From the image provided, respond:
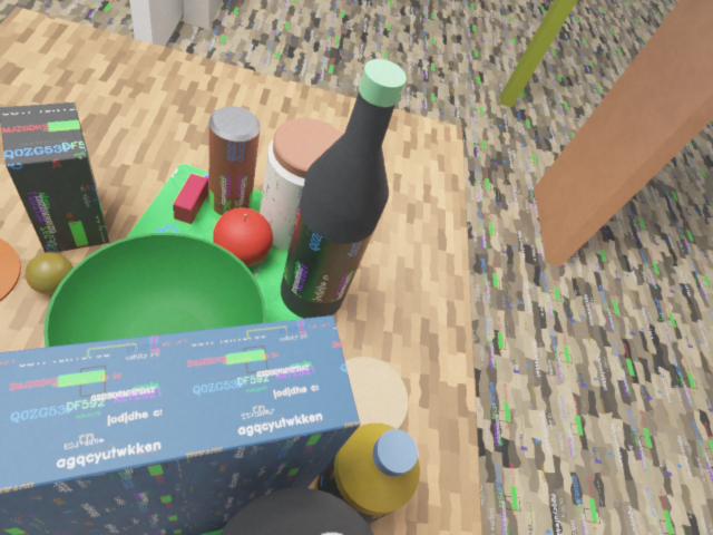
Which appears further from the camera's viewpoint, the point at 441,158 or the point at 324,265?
the point at 441,158

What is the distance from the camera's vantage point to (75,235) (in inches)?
20.91

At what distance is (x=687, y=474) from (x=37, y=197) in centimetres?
153.1

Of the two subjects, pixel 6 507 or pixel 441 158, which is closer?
pixel 6 507

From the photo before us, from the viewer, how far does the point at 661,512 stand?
3.972 feet

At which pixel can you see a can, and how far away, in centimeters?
(232, 158), 53.6 centimeters

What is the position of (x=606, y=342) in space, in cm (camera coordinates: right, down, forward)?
(73.0, 21.9, 146.2)

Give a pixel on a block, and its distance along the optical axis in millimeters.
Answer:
(191, 198), 587 millimeters

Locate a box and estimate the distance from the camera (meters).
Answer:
(54, 175), 0.457 meters

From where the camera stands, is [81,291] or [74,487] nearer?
[74,487]

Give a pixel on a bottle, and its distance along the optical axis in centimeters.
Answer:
(342,201), 41.3 centimeters

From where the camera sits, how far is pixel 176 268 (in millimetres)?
534

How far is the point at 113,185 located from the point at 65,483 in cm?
48.4

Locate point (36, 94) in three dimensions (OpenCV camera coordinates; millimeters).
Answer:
(-420, -227, 657)

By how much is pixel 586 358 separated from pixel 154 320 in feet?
4.11

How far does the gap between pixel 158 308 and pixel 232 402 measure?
1.120ft

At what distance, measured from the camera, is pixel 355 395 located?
1.741 feet

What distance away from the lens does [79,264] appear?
47.3 cm

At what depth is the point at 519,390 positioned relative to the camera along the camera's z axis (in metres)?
1.30

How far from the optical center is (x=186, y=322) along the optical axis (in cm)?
52.8

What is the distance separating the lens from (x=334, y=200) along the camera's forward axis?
41.4 centimetres
